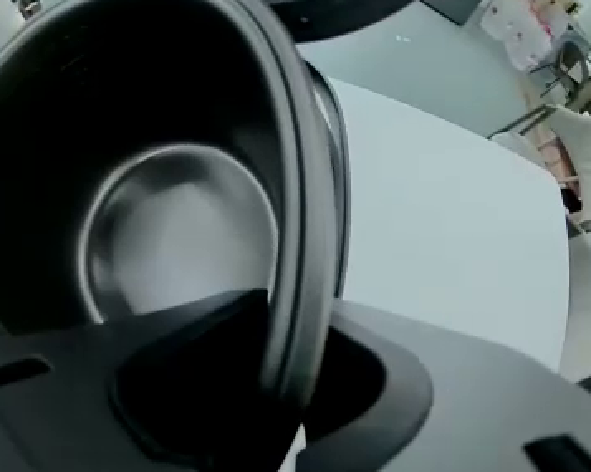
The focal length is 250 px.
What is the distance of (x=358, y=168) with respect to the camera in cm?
33.7

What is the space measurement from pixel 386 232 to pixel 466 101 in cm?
170.6

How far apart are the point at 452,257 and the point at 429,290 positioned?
0.206ft

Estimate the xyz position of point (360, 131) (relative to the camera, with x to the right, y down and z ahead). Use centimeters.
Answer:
(9.9, -15.2, 34.3)

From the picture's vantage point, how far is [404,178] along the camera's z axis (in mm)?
346

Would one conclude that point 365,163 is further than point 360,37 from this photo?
No

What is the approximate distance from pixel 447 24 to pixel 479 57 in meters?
0.396

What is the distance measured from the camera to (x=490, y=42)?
1.496 meters

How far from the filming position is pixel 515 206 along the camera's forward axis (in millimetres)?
375

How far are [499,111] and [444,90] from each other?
0.521m

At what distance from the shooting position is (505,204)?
14.63 inches

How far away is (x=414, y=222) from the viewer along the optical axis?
342 millimetres

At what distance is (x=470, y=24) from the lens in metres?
1.480

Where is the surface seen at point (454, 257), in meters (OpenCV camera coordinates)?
(0.235, 0.041, 0.347)

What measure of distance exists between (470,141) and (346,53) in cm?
129.7

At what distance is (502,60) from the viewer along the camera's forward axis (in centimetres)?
149.2

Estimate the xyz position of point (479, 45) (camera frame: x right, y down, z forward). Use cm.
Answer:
(163.9, -151.6, 146.1)

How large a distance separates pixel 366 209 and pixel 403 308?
0.143 metres

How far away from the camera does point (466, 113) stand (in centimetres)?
134.7

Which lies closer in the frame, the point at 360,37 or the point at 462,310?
the point at 462,310
